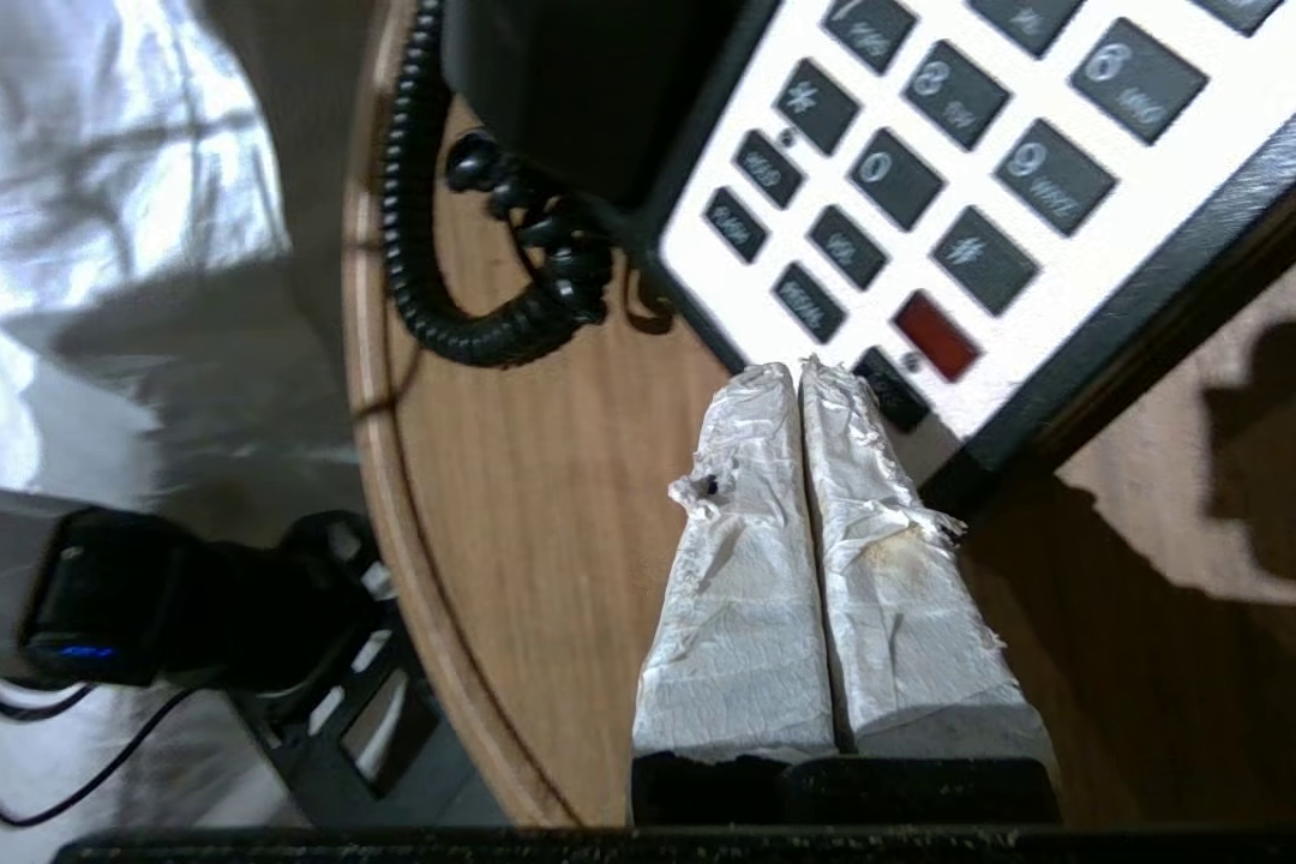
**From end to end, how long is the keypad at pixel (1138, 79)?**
0.014 m

